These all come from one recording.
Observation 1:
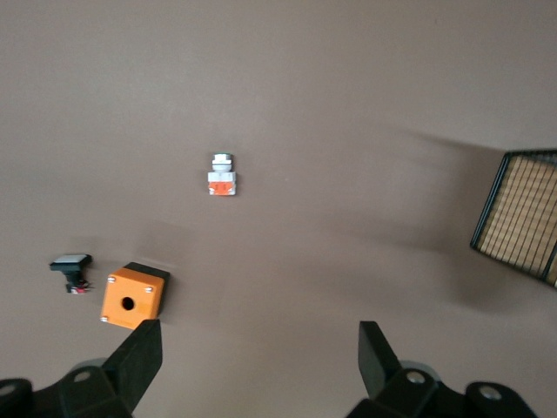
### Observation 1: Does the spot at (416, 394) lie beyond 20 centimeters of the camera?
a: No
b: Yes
a

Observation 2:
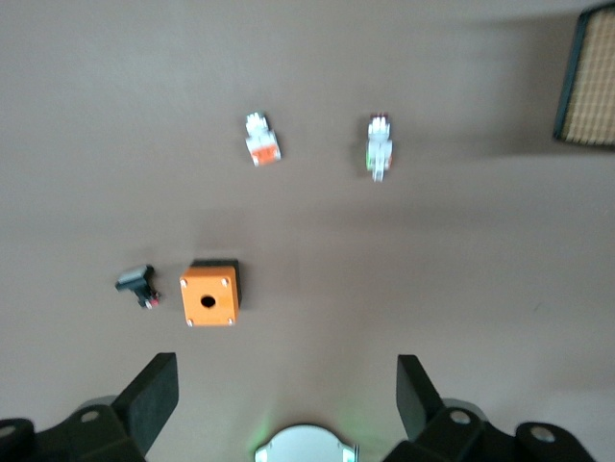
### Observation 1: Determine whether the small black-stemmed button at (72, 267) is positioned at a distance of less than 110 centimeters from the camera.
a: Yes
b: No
a

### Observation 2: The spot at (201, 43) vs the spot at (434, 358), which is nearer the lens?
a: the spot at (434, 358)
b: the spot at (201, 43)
b

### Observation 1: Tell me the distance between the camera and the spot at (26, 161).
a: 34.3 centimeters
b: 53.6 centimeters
b

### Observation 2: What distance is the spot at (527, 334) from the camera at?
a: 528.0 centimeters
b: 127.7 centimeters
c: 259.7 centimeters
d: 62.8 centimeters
d

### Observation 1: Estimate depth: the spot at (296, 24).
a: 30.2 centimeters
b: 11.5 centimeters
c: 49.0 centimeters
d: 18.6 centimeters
c

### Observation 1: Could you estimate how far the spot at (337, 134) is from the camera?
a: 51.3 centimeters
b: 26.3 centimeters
a

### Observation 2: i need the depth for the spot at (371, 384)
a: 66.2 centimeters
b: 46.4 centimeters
a

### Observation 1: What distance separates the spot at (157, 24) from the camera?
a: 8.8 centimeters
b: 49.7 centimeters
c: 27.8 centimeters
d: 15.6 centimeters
b

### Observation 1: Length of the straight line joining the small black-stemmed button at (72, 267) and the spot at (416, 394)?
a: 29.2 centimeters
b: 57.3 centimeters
b

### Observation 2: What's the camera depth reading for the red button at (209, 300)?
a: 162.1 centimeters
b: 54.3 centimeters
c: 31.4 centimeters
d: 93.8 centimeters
b

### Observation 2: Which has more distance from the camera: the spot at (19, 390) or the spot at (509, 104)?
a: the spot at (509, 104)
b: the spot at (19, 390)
b

